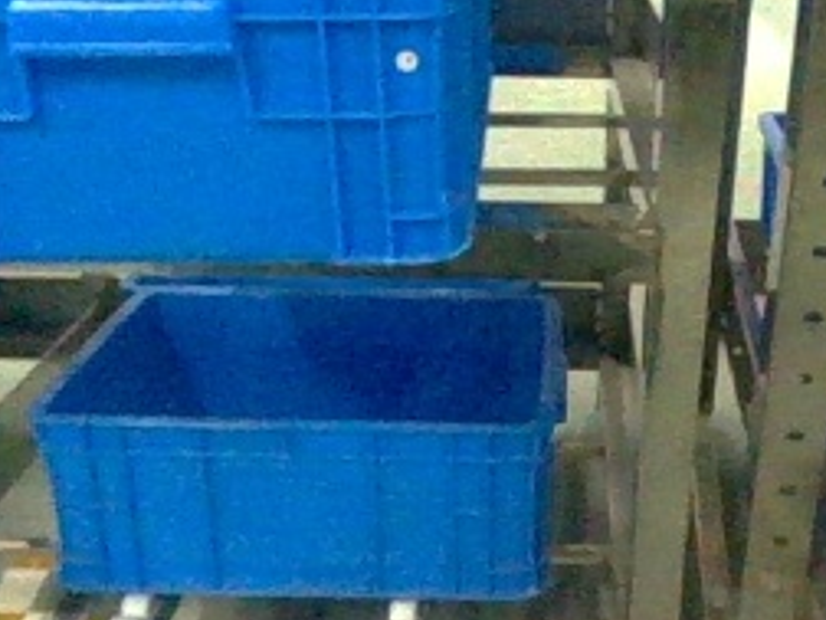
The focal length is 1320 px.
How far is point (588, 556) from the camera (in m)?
1.268
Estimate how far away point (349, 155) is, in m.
0.668
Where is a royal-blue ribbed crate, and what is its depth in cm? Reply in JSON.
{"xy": [270, 437], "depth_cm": 103.7}
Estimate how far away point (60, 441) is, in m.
1.040
